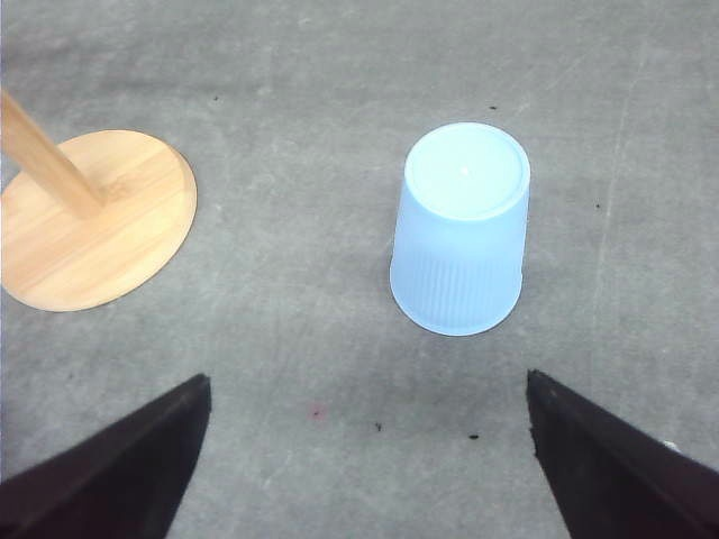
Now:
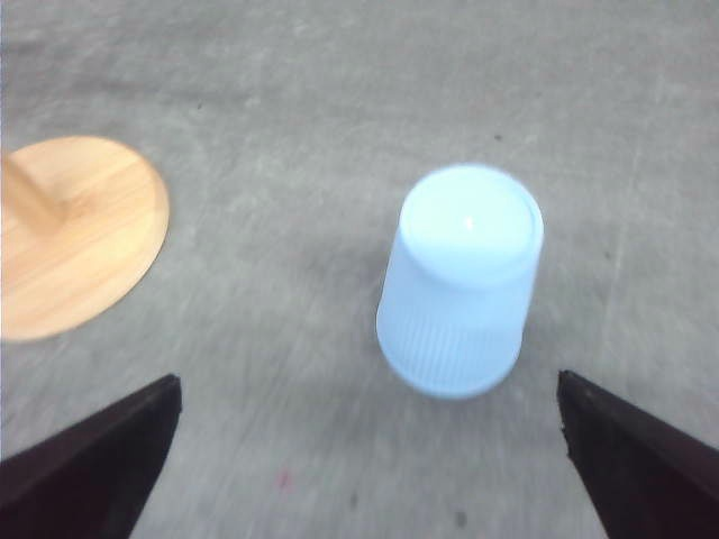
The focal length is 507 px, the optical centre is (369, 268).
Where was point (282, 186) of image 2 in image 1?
[297, 164]
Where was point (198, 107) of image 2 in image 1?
[215, 98]
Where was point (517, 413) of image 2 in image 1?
[520, 348]
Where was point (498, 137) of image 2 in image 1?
[493, 107]
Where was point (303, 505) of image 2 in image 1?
[334, 435]
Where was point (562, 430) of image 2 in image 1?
on the gripper
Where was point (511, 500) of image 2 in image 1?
[518, 421]
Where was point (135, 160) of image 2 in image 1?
[162, 147]
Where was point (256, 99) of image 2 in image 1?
[268, 87]
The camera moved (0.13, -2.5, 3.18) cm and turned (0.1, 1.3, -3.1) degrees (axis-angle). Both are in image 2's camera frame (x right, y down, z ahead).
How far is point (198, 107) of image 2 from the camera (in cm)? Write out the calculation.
Match in image 1: (215, 98)
Lens distortion: small
Without the rotation = (215, 98) rotated by (-0.1, -1.3, 3.1) degrees = (212, 89)
Disparity in y = 89 − 107 = -18 px
Pixels from centre = 89 − 268 = -179 px
Depth = (focal length × move down − pixels from centre × move ahead) / disparity = (507 × (-2.5) − (-179) × 3.18) / (-18) = (-1267.5 − (-569.22)) / (-18) = -698.28 / (-18) = 38.8 cm
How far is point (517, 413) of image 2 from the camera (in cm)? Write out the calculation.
Match in image 1: (520, 348)
Lens distortion: small
Without the rotation = (520, 348) rotated by (-0.1, -1.3, 3.1) degrees = (503, 356)
Disparity in y = 356 − 413 = -57 px
Pixels from centre = 356 − 268 = 88 px
Depth = (focal length × move down − pixels from centre × move ahead) / disparity = (507 × (-2.5) − 88 × 3.18) / (-57) = (-1267.5 − 279.84) / (-57) = -1547.34 / (-57) = 27.1 cm
